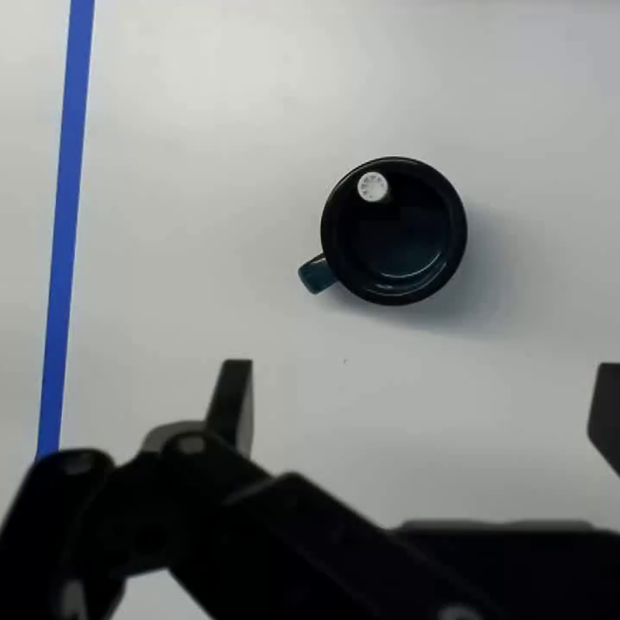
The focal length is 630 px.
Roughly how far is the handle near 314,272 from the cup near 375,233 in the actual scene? 8.0 cm
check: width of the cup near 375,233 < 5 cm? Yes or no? No
